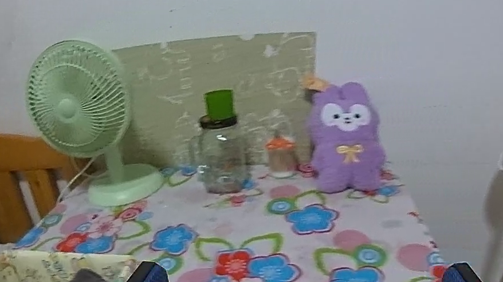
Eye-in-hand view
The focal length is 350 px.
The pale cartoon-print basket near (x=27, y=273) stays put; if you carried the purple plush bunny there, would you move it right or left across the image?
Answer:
left
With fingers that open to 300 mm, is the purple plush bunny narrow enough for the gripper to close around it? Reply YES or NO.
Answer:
YES
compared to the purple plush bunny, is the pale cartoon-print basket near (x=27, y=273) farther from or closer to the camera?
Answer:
closer
